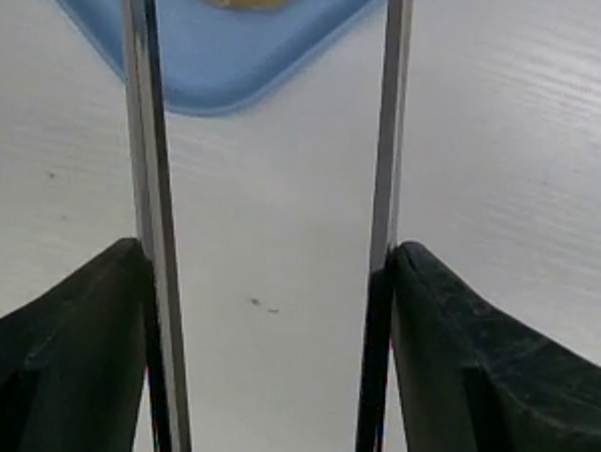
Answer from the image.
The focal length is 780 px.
### In this picture, how far from the camera is the surface at <456, 169>? Report lengths in centimetres. Tell me briefly.
About 26.4 centimeters from the camera.

### So how far away from us is the surface at <164, 129> in this picture? Report lengths in centimetres. Tell me briefly.
It's roughly 26.3 centimeters from the lens.

### Kindly provide the distance between the surface at <456, 169> and the surface at <54, 195>. Report lengths in centimetres. Tell me briefly.
Approximately 13.7 centimeters.

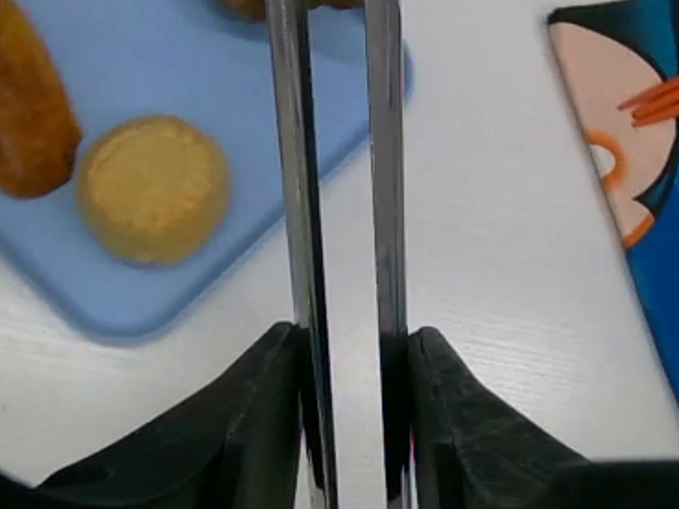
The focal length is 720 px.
### In this picture, how far from the camera is the surface at <107, 174>? Report lengths in centimetres. Tell me briefly.
About 30.8 centimeters from the camera.

### So how far away from us is the surface at <131, 32> in this picture? Report lengths in centimetres. Tell me briefly.
It's roughly 35.8 centimeters from the lens.

### Kindly provide the distance between the surface at <484, 69> and the surface at <548, 50>. Report lengths in centimetres. Tell me briefly.
Approximately 4.6 centimeters.

